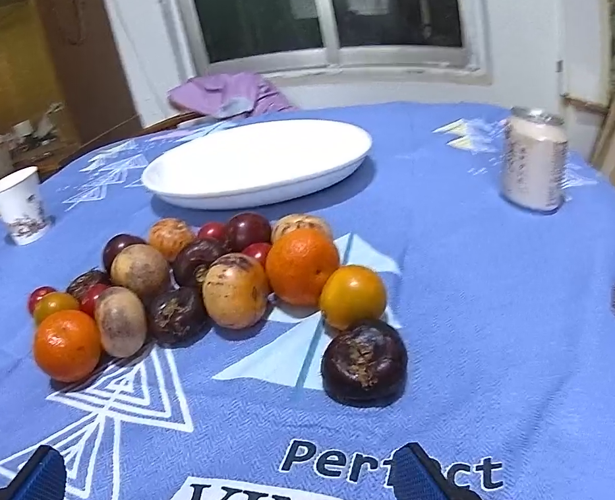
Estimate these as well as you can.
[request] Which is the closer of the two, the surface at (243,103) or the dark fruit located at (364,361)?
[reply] the dark fruit located at (364,361)
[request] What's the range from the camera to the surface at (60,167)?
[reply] 108.5cm
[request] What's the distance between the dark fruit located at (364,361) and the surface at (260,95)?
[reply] 115.3cm
